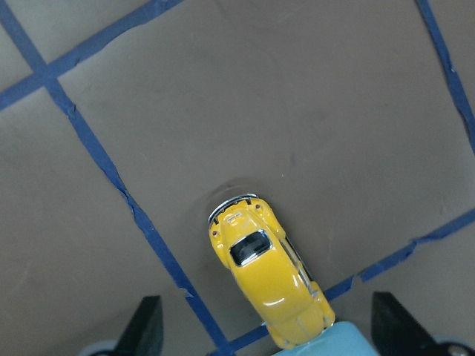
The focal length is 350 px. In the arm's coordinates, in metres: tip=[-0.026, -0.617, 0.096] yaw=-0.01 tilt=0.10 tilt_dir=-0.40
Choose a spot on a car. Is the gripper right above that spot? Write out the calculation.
Car: at (251, 244)
Where the gripper would land: (249, 254)
Offset right in the image: about 0.002 m
Offset up in the image: about 0.006 m
Image right, in the arm's axes = (cos(yaw), sin(yaw)) = (cos(-0.01), sin(-0.01)) = (1.000, -0.010)
Image up, in the arm's axes = (-sin(yaw), cos(yaw)) = (0.010, 1.000)
Move = offset right * image right + offset up * image up = 0.002 * (1.000, -0.010) + 0.006 * (0.010, 1.000) = (0.002, 0.006) m
Goal = tip + move = (-0.026, -0.617) + (0.002, 0.006) = (-0.024, -0.611) m
Distance to move = sqrt(0.002^2 + 0.006^2) = 0.006 m
Lined up (within 0.02 m)? 0.006 < 0.02, so yes
